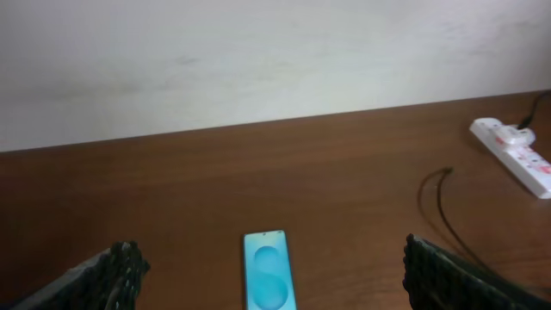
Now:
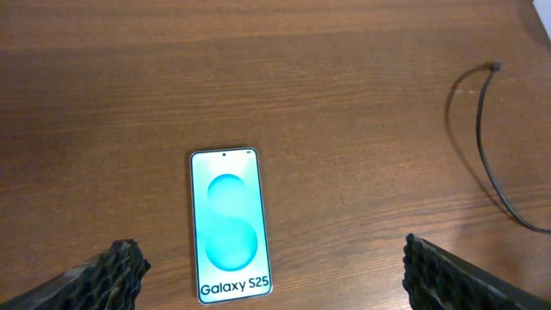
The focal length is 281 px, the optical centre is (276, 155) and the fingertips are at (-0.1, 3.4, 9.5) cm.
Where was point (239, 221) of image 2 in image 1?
[275, 278]
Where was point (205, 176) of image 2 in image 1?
[252, 248]
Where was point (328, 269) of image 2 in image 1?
out of view
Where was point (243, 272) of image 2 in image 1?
out of view
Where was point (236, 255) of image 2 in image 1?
[273, 301]
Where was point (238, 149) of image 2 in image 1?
[273, 231]
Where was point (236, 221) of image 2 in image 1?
[272, 277]
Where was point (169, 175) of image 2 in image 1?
[229, 248]
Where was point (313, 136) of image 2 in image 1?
[324, 221]
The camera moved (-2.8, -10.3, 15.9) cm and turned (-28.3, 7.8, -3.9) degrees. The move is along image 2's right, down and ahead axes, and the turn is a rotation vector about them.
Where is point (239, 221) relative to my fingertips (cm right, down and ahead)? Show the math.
In image 1: (275, 278)
Lens distortion: small
Without the rotation = (275, 278) rotated by (28.3, -7.8, 3.9) degrees = (234, 131)
Parallax in y = 131 - 221 = -90 px
Pixels from centre = 131 - 155 = -24 px
Depth = (focal length × move down - pixels from centre × move ahead) / parallax = (281 × (-10.3) - (-24) × 15.9) / (-90) = (-2894.3 - (-381.6)) / (-90) = -2512.7 / (-90) = 27.9 cm
Right of the camera = (x - centre x) × depth / focal length = (239 - 276) × 27.9 / 281 = -3.7 cm
Down from the camera = (y - centre y) × depth / focal length = (221 - 155) × 27.9 / 281 = 6.6 cm
Offset = (right, down, depth) - fingertips = (-3.7, 6.6, 27.9) - (-0.1, 3.4, 9.5) = (-3.6, 3.2, 18.4) cm
If I closed now, would that point be between the fingertips? no
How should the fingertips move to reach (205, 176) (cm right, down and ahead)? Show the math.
In image 1: (252, 248)
Lens distortion: small
Without the rotation = (252, 248) rotated by (28.3, -7.8, 3.9) degrees = (212, 103)
Parallax in y = 103 - 176 = -73 px
Pixels from centre = 103 - 155 = -52 px
Depth = (focal length × move down - pixels from centre × move ahead) / parallax = (281 × (-10.3) - (-52) × 15.9) / (-73) = (-2894.3 - (-826.8)) / (-73) = -2067.5 / (-73) = 28.3 cm
Right of the camera = (x - centre x) × depth / focal length = (205 - 276) × 28.3 / 281 = -7.2 cm
Down from the camera = (y - centre y) × depth / focal length = (176 - 155) × 28.3 / 281 = 2.1 cm
Offset = (right, down, depth) - fingertips = (-7.2, 2.1, 28.3) - (-0.1, 3.4, 9.5) = (-7.1, -1.3, 18.8) cm
If I closed now, would that point be between the fingertips? no
